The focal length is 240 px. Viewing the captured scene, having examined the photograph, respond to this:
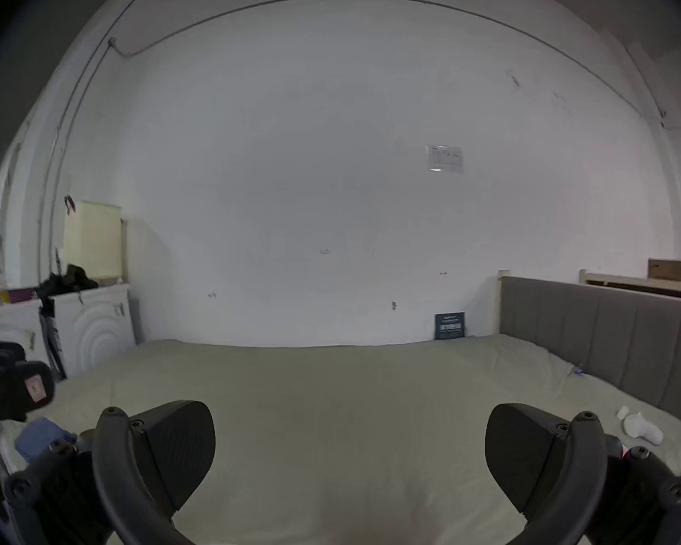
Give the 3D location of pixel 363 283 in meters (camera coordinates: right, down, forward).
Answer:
(0.116, 0.056, 1.215)

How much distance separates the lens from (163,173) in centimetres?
121.2

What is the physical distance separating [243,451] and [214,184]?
1.294m

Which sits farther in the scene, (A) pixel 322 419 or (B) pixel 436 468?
(A) pixel 322 419

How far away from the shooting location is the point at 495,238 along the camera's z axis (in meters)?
1.190

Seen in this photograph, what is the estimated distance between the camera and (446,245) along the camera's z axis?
1.200m

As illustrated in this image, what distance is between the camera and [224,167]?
1204 millimetres

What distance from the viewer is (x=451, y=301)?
1.207 m

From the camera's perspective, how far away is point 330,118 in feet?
3.883

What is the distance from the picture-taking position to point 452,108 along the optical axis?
3.827 feet

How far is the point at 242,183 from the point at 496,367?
145.5cm

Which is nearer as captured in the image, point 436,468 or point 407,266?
point 436,468

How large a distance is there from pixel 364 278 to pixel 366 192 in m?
0.440

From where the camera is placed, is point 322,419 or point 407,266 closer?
point 322,419

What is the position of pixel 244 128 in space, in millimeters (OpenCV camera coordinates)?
(-559, -832, 1192)

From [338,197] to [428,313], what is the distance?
762mm

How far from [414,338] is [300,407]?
2.580 ft

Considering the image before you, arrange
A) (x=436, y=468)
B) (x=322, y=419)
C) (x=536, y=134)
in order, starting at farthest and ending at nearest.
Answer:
(x=536, y=134) > (x=322, y=419) > (x=436, y=468)

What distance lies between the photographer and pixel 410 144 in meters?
1.184

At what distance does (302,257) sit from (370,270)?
349 mm

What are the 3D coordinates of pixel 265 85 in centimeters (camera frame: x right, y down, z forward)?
(-47.7, -115.1, 117.8)

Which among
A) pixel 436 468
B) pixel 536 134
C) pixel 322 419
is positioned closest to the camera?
pixel 436 468

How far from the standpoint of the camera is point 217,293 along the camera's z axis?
1.236 meters
